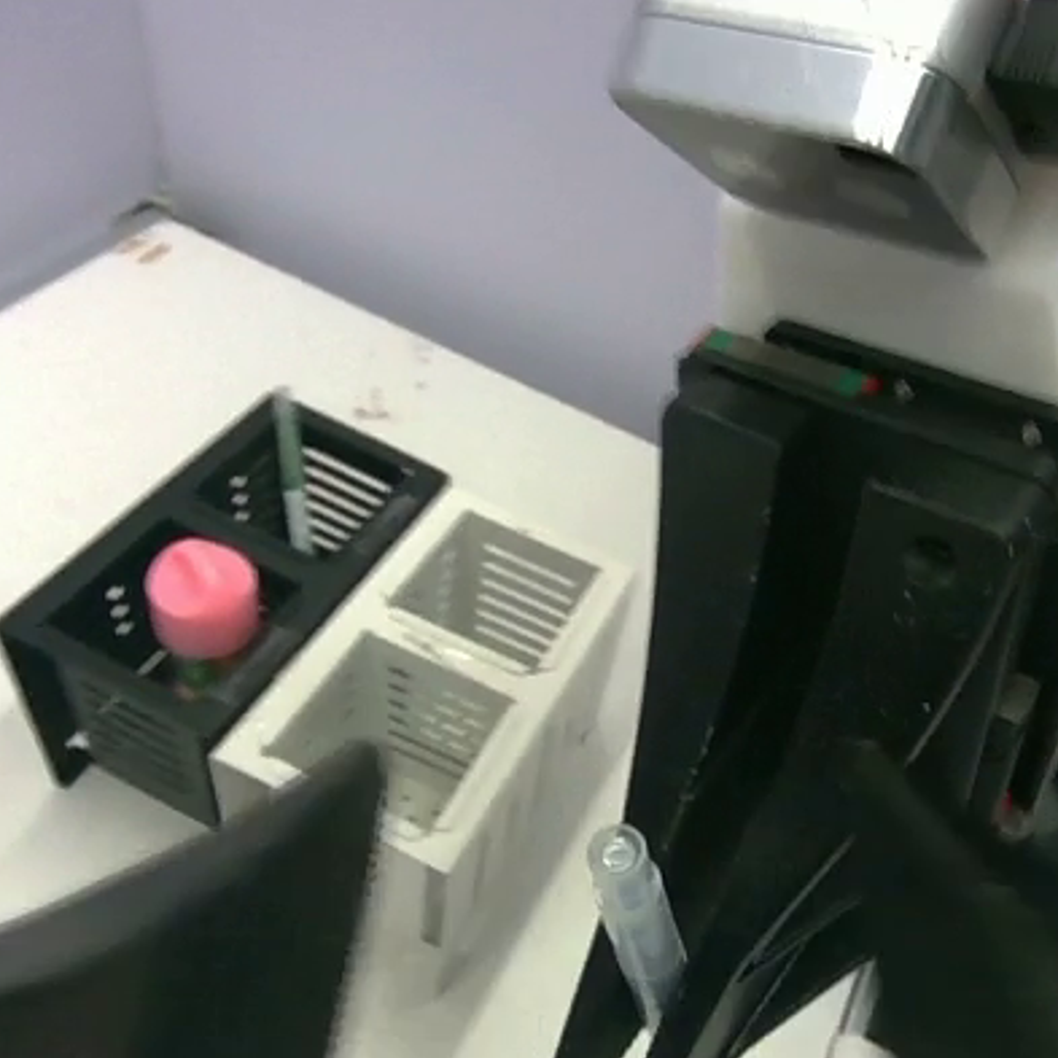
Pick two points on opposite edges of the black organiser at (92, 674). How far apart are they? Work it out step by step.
Physical span: about 22.5 cm
Edge pixels: (63, 785), (314, 413)
Span in the image = sqrt((314 - 63)^2 + (785 - 413)^2) = 449 px
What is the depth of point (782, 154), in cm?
11.6
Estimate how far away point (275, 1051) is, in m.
0.102
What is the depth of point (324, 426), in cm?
53.9
